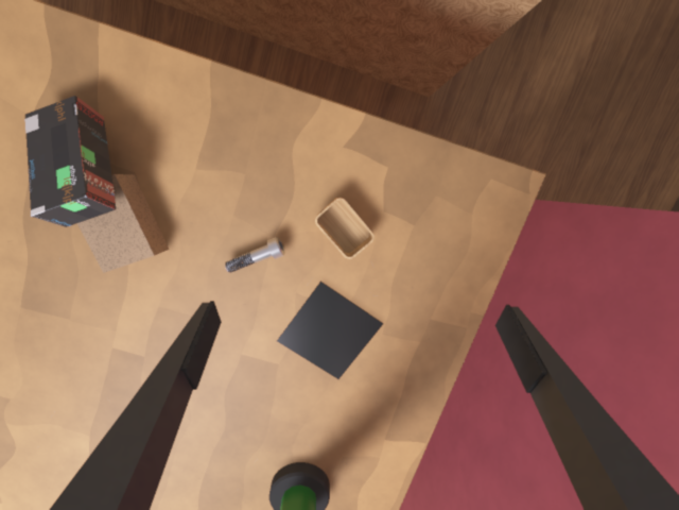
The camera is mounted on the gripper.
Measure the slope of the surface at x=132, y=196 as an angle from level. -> Roughly 89 degrees
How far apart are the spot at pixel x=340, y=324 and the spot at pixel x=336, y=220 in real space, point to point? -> Roughly 0.14 metres
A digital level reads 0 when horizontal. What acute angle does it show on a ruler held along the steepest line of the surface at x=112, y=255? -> Roughly 0 degrees
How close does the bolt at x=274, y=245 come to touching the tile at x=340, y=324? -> Roughly 0.06 metres
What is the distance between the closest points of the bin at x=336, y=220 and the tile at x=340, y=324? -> Roughly 0.05 metres
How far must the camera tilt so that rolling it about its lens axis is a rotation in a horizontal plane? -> Roughly 13 degrees
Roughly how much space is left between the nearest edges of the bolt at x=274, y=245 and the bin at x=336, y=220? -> Roughly 0.05 metres
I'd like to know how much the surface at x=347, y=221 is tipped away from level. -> Roughly 0 degrees
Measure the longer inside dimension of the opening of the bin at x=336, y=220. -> Roughly 0.06 metres
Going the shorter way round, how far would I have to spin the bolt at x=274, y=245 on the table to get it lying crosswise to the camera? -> Roughly 22 degrees
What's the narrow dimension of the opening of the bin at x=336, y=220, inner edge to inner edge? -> Roughly 0.04 metres
